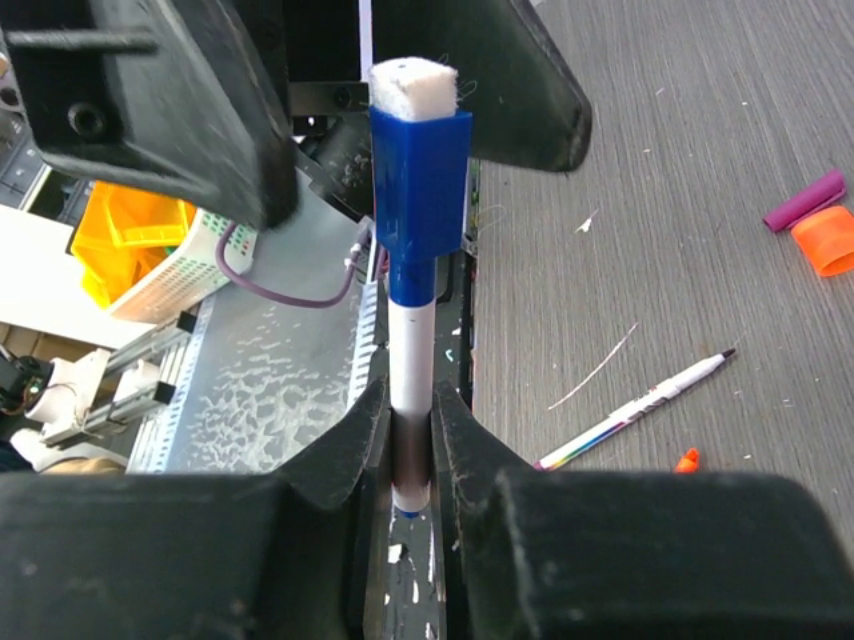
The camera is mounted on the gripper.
**Question:** teleop check: sideways distance from claw to the orange cap at pixel column 822, row 234? (in inches)
**Answer:** right 8

**Question:** What is the forward (approach-axis) distance from the jaw tips to the pen at pixel column 674, row 386? (in inches)
**Answer:** 3

**Question:** Which way is the pen at pixel column 674, row 386 from the fingertips, left or right, and how far? (in inches)
**Answer:** right 6

**Question:** Project the fingertip-to-orange cap at pixel column 822, row 234 vector onto the approach axis: how long is it? (in inches)
**Answer:** 5

